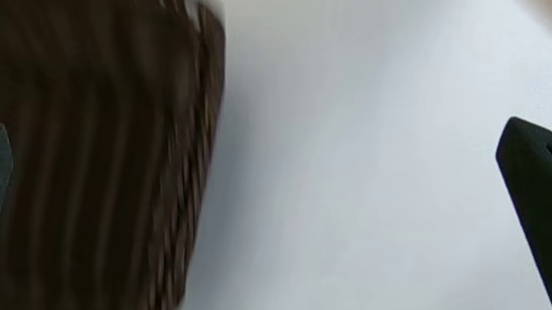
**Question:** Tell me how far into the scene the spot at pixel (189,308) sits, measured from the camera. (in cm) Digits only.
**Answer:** 37.9

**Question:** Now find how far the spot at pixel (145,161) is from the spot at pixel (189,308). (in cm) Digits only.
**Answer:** 9.3

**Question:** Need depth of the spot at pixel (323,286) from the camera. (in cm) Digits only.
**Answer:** 38.4

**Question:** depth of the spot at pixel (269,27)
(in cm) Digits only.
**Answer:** 41.2

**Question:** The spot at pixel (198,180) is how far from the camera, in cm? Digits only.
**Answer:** 30.7

